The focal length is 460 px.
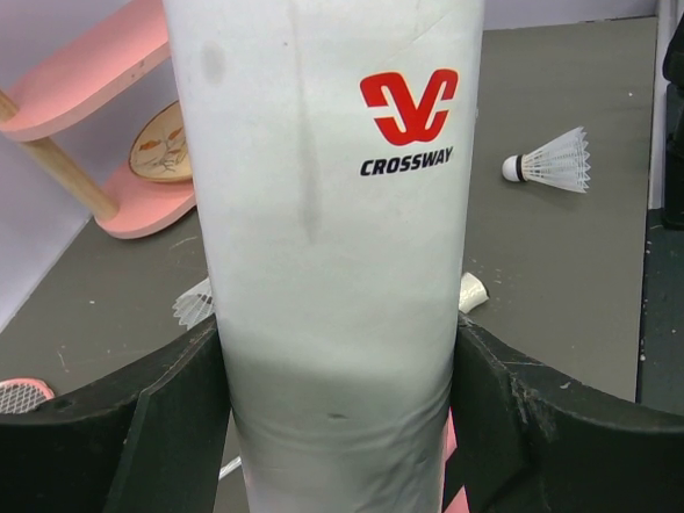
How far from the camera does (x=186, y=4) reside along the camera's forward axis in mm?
75

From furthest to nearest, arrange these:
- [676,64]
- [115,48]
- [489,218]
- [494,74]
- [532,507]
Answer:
[494,74]
[115,48]
[489,218]
[676,64]
[532,507]

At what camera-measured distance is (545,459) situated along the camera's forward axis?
0.232 feet

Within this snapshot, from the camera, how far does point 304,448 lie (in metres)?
0.105

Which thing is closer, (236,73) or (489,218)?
(236,73)

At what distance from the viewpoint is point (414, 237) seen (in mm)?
89

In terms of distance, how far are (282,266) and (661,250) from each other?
422 mm

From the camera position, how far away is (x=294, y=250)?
86 millimetres

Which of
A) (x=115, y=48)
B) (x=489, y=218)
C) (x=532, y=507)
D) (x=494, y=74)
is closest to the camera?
(x=532, y=507)

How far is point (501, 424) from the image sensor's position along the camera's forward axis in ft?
0.295

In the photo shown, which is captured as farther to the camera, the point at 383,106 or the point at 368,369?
the point at 368,369

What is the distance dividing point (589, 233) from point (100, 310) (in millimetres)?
552

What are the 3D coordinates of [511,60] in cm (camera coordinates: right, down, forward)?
(22.6, -26.1, 60.7)

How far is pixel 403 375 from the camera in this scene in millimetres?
101

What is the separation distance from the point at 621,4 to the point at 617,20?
0.142 ft

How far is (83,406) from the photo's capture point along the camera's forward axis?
0.072 metres

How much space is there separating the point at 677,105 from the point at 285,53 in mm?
556

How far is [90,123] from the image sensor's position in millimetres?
696

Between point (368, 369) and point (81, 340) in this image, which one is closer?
point (368, 369)

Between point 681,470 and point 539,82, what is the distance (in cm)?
60.9

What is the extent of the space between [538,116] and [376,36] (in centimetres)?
52.8

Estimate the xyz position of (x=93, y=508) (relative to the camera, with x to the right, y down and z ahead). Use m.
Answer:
(-0.035, 0.036, 0.063)

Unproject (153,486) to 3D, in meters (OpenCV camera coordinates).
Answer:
(-0.033, 0.041, 0.079)
